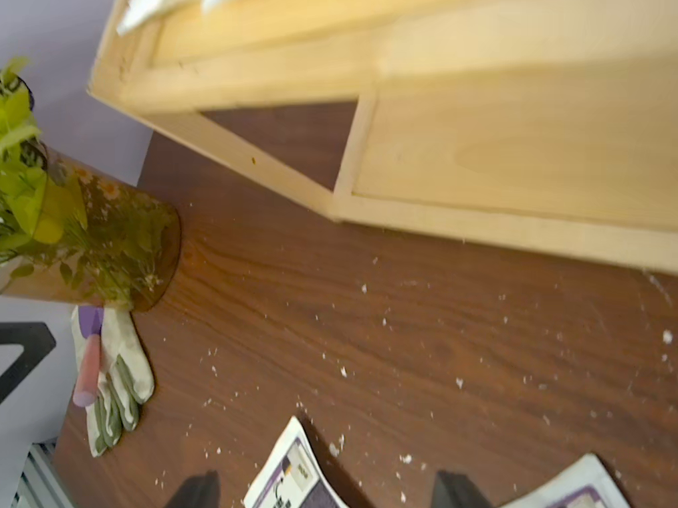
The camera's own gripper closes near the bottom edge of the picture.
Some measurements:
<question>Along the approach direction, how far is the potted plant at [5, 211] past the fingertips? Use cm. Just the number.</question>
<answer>32.8</answer>
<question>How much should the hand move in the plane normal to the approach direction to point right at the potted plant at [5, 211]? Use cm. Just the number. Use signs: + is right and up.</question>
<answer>[-28.4, -7.2]</answer>
